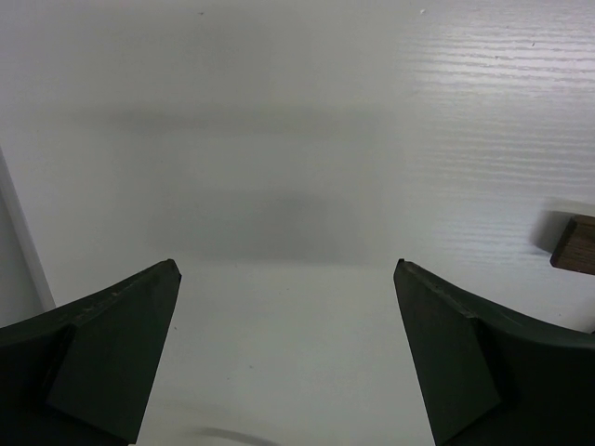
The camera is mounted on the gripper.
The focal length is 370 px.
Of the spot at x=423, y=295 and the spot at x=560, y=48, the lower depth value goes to the spot at x=423, y=295.
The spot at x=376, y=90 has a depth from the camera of 200 mm.
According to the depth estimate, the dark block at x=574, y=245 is 201 mm from the camera.
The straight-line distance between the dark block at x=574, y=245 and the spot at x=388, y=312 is 118 mm.
